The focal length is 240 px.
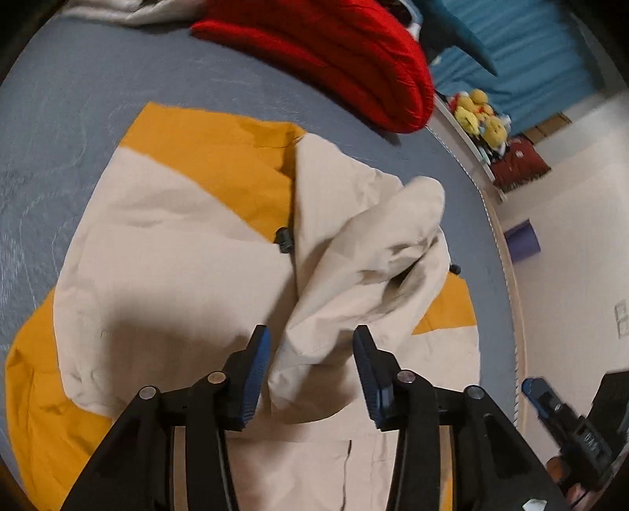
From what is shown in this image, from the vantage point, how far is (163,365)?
0.125 meters

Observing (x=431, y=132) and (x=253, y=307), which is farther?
(x=431, y=132)

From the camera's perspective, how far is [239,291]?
172 mm

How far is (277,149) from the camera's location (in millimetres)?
256

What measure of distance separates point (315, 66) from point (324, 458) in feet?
2.113

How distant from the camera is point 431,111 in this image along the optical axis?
443mm

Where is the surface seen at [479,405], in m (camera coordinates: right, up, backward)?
(0.053, -0.045, -0.054)

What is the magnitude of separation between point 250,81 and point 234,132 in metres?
0.198

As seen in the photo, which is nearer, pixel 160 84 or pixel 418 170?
pixel 160 84

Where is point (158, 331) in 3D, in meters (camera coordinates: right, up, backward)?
(-0.100, -0.042, -0.130)

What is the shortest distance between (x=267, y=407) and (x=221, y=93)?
391 mm

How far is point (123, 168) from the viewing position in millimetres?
147

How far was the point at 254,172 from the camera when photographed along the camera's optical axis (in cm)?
21.7

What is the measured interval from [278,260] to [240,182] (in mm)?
81

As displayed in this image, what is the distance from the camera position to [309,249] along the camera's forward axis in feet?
0.647

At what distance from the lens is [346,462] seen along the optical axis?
0.575ft

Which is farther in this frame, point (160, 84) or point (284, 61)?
point (284, 61)

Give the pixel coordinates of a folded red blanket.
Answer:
(334, 51)

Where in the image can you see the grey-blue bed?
(79, 98)
